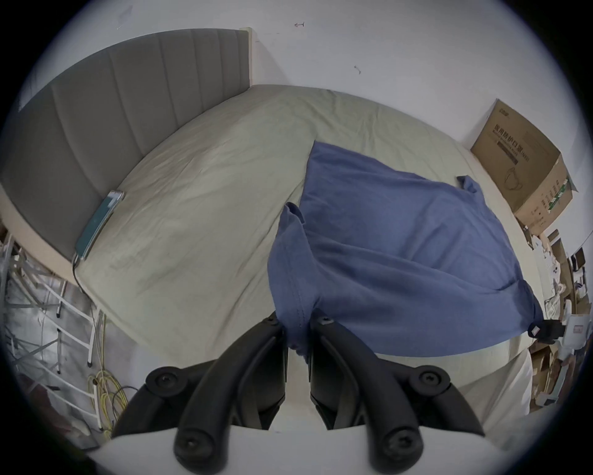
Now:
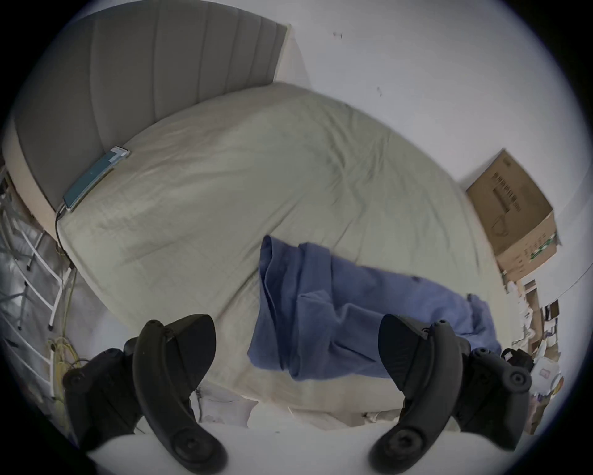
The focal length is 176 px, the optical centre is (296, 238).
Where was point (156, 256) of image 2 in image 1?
[162, 285]
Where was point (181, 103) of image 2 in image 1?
[163, 134]
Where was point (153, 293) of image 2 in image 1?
[164, 318]
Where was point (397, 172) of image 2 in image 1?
[391, 146]
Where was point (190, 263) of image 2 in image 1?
[191, 285]
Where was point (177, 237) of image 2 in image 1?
[177, 264]
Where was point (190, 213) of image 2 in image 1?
[184, 239]
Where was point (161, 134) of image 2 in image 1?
[150, 169]
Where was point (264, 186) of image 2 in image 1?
[249, 196]
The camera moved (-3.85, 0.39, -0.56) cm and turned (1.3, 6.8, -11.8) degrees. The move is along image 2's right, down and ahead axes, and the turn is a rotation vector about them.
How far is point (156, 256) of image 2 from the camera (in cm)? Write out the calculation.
Same point in image 1: (162, 285)
Lens distortion: too large to triangulate
Estimated depth ≈ 15.4 cm
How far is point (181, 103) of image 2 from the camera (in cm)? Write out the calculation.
Same point in image 1: (163, 134)
Lens distortion: too large to triangulate
Estimated depth ≈ 32.6 cm
